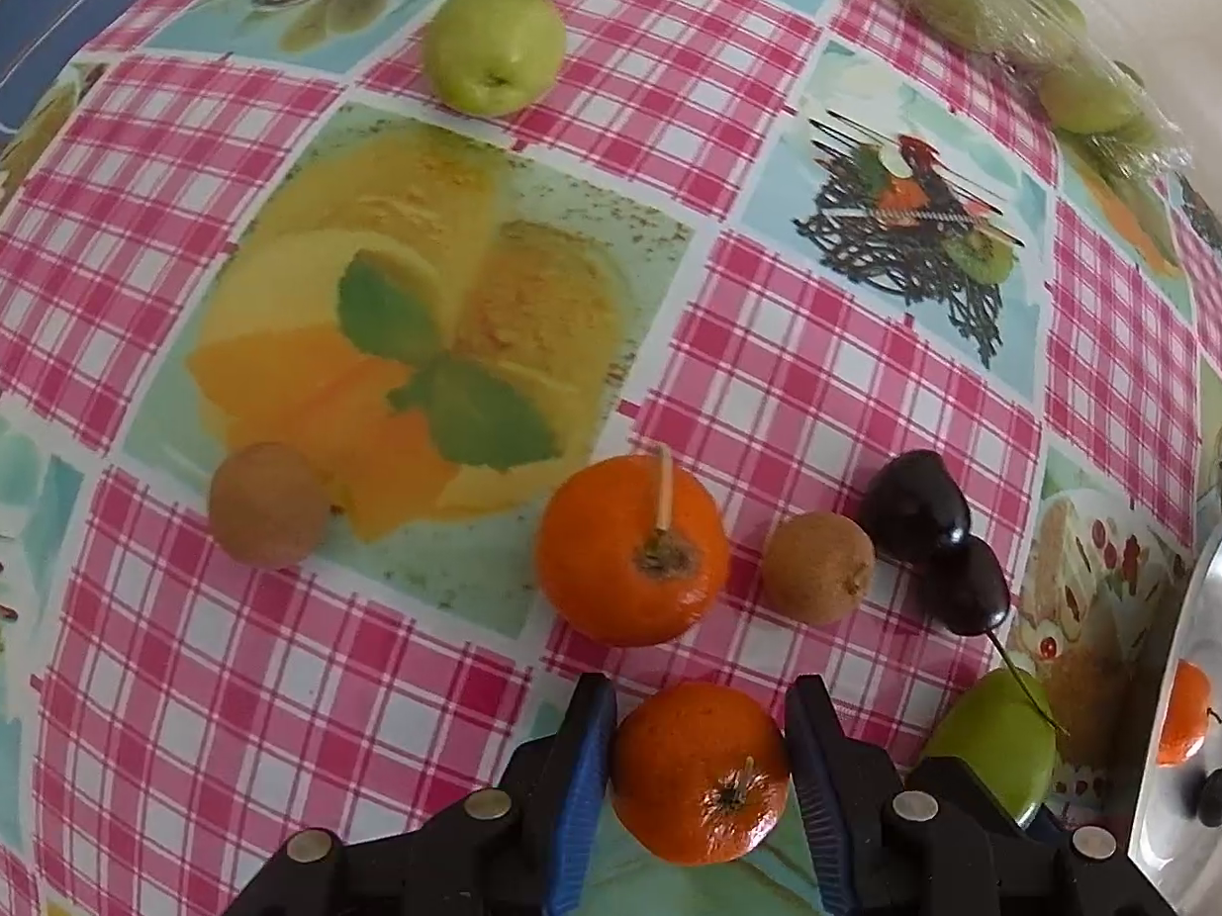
Looking from the camera, should the label 'the dark plum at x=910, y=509 is on the left of the orange at x=696, y=760' be rejected?
A) yes
B) no
A
Scanning the photo from the right edge inward, does the dark plum show up later than the orange at x=696, y=760?
A) no
B) yes
A
If this image were split down the middle into two tiles, which tile would hold the small brown fruit at x=817, y=564, left or right?
A) left
B) right
B
Plotting raw top-origin pixel (x, y) centers on a standard y-up chart, which point sits nearer the chart's top, the dark plum or the orange at x=696, y=760?
A) the dark plum
B) the orange
B
